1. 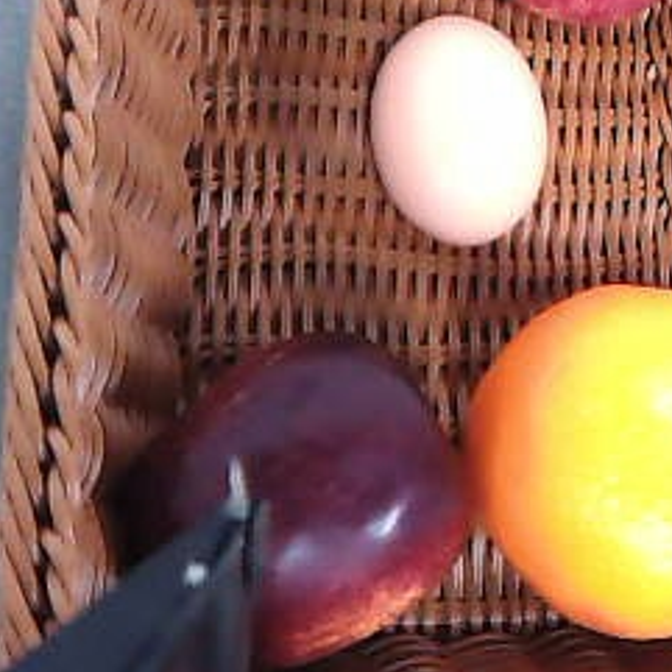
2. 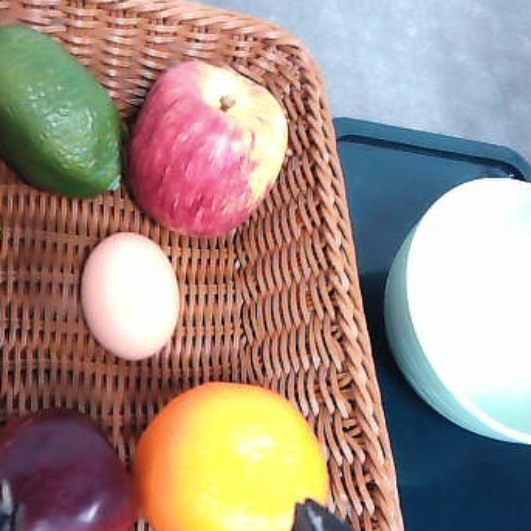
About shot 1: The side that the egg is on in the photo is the right.
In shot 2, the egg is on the left.
